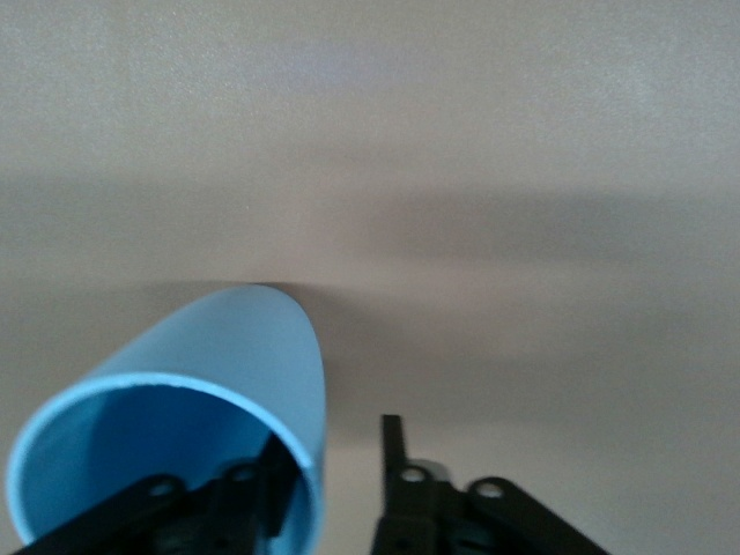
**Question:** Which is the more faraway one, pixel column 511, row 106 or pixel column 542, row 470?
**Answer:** Pixel column 542, row 470 is further.

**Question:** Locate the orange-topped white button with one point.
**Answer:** I don't see the orange-topped white button anywhere in the frame.

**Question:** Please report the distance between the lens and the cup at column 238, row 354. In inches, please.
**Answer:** The camera is 4.9 in from the cup at column 238, row 354.

